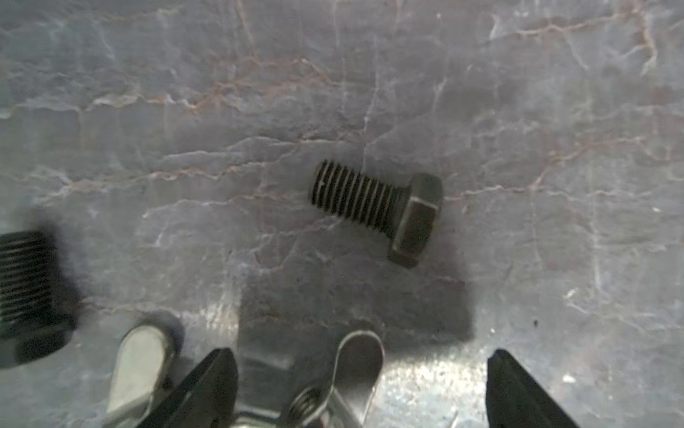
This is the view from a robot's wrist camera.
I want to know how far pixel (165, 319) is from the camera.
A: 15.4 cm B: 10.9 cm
B

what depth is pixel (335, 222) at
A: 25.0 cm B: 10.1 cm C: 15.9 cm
B

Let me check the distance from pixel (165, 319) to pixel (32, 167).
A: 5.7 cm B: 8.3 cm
A

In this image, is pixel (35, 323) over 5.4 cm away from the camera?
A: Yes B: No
A

